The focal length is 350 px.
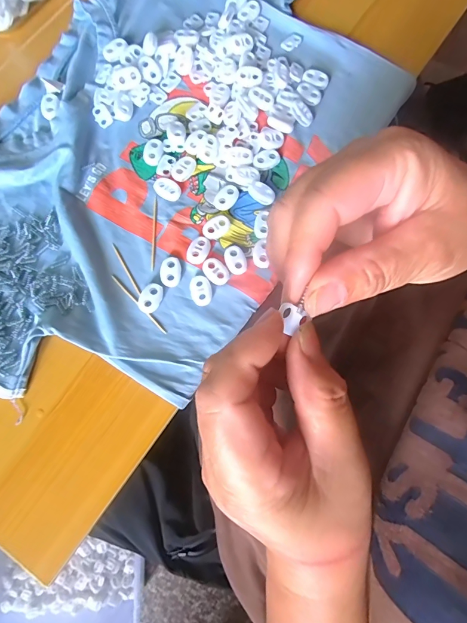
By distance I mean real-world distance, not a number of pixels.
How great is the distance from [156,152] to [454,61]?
1.085m

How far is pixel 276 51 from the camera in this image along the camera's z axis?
31.3 cm

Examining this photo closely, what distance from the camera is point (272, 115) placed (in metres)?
0.288

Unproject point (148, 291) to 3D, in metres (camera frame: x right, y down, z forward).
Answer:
(-0.062, -0.015, 0.260)

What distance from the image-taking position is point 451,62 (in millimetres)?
953

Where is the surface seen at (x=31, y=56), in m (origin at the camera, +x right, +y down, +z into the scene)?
(-0.187, -0.235, 0.327)

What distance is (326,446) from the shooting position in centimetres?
13.7

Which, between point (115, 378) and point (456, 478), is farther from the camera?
point (115, 378)

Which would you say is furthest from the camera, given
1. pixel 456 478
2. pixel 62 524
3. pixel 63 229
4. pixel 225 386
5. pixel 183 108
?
pixel 183 108

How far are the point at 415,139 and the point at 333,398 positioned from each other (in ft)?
0.341

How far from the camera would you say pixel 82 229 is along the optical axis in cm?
27.1

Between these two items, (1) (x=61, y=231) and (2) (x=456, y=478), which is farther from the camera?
(1) (x=61, y=231)

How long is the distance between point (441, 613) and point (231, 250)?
0.726ft

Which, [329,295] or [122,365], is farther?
[122,365]

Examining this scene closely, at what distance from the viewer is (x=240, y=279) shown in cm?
26.6

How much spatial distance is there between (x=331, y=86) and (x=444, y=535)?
1.068ft

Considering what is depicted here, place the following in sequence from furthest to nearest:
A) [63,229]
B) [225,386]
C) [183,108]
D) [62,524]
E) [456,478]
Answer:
[183,108] → [63,229] → [62,524] → [456,478] → [225,386]

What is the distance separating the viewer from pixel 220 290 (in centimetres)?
26.5

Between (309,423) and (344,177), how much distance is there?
0.309 feet

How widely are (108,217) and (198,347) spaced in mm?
124

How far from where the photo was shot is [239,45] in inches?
11.85

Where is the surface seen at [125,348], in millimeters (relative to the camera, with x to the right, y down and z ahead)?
(-76, 26, 251)

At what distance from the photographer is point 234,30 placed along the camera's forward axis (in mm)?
311
